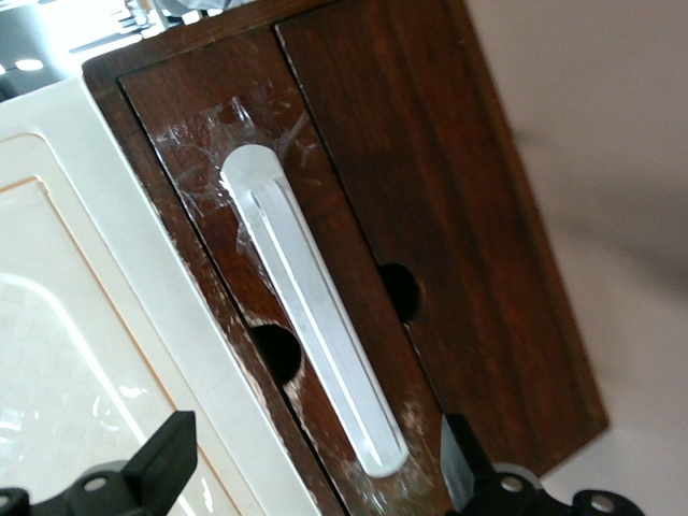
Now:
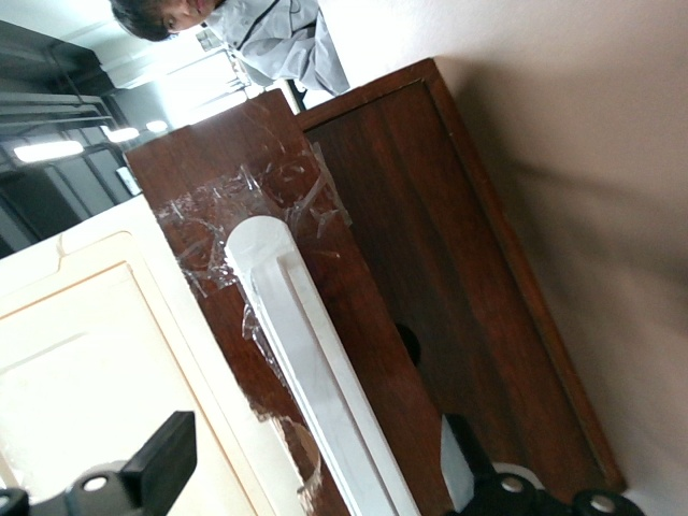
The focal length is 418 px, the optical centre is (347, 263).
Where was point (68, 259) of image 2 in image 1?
out of view
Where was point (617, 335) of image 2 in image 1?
[647, 266]
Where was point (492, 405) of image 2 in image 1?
[494, 354]
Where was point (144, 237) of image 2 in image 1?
[66, 143]
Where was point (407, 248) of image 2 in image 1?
[412, 175]
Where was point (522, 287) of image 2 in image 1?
[528, 224]
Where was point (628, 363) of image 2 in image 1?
[654, 296]
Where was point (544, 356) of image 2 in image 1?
[545, 299]
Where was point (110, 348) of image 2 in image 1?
[16, 304]
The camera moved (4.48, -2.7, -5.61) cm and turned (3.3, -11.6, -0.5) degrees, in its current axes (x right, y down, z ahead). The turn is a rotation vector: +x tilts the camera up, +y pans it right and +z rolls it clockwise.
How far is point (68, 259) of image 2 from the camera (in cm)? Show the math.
Match in image 1: out of view, so can't triangulate
Depth by eye ≈ 26.6 cm
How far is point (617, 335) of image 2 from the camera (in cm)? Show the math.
Match in image 1: (647, 266)
Lens distortion: small
Without the rotation = (647, 266) rotated by (-3.3, 11.6, 0.5) degrees = (800, 297)
Disparity in x = 800 - 617 = 183 px
Pixels from centre = 800 - 347 = 453 px
Depth = (focal length · move right - pixels from centre · move ahead) / disparity = (418 · 4.48 - 453 · (-5.61)) / 183 = (1872.64 - (-2541.33)) / 183 = 4413.97 / 183 = 24.1 cm
